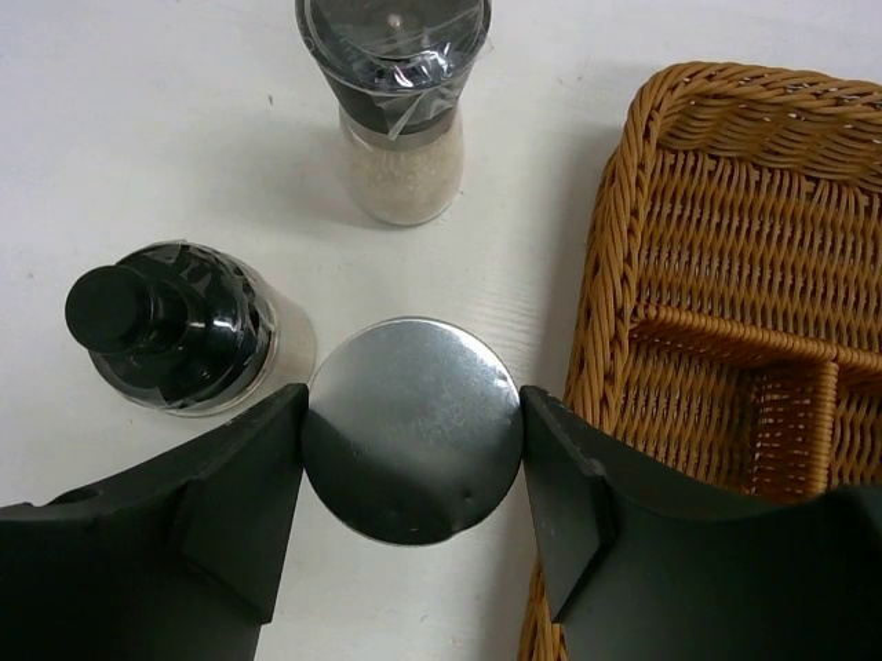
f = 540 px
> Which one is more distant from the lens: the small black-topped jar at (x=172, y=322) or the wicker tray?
The wicker tray.
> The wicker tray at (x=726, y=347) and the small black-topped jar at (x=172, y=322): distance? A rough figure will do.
231 mm.
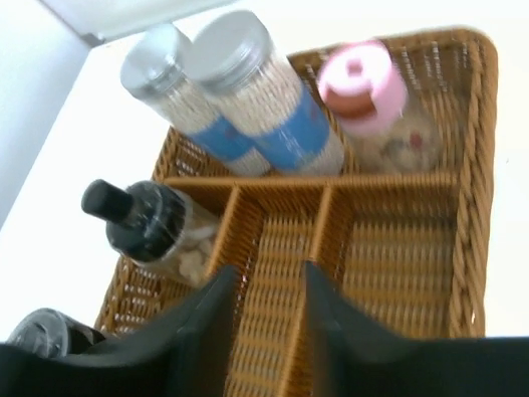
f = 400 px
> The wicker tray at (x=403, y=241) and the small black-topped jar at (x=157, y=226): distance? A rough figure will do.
178 mm.
